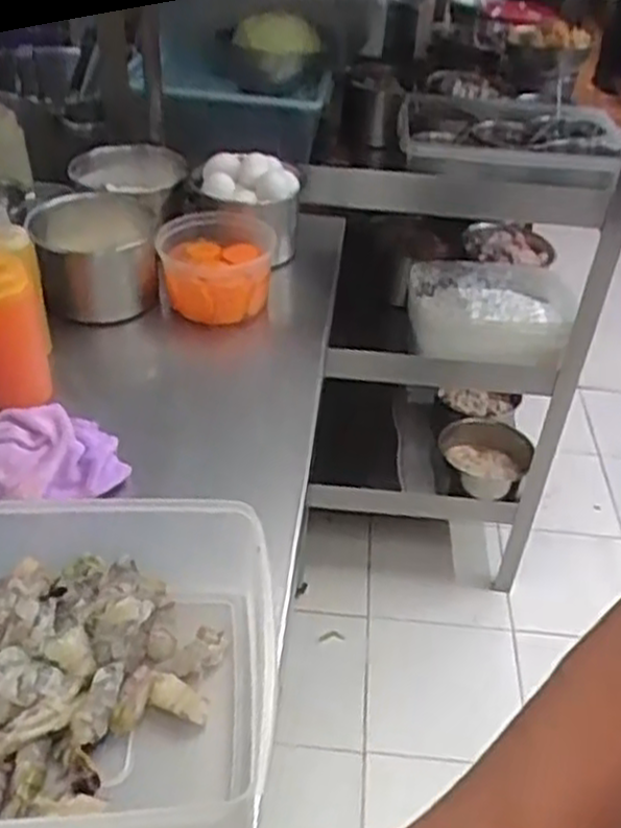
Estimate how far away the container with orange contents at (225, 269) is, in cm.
103.0
